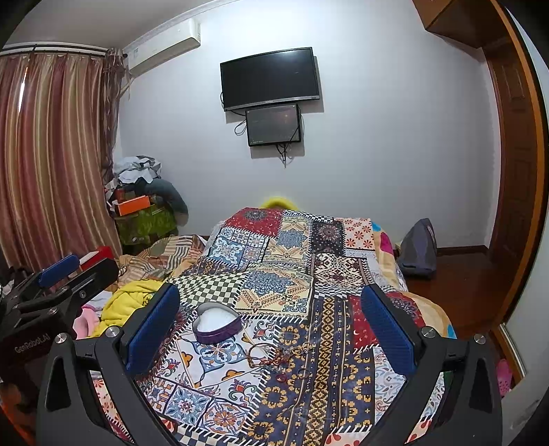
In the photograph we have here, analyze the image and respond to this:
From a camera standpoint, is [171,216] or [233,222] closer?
[233,222]

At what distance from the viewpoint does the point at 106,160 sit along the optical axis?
1684mm

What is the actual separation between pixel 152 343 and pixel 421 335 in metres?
0.114

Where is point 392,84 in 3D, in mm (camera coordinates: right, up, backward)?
(903, 1051, -1196)

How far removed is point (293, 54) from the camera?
1228mm

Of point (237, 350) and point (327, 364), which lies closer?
point (327, 364)

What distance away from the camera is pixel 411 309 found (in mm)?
364

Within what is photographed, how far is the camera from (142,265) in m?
0.987

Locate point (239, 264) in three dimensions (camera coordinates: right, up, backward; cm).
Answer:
(-13.0, -15.6, -78.6)

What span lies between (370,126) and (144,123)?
2.076 metres

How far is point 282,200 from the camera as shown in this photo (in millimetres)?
1715

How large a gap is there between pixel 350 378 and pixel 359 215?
59.81 inches

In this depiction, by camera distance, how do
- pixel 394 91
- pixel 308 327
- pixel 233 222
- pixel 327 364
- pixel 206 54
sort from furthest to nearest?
pixel 206 54
pixel 394 91
pixel 233 222
pixel 308 327
pixel 327 364

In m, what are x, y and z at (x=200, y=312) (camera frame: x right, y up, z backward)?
(-0.163, -0.198, -0.425)

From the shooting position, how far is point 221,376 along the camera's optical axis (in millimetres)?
295

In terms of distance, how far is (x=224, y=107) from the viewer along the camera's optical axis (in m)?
1.481

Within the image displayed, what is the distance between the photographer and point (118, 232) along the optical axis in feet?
5.351

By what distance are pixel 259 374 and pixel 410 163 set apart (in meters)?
1.683

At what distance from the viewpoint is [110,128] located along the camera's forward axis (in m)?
1.640

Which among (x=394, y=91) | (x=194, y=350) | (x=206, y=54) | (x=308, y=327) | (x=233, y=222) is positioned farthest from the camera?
(x=206, y=54)

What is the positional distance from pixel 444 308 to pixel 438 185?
965 millimetres

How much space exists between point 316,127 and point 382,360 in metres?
1.527
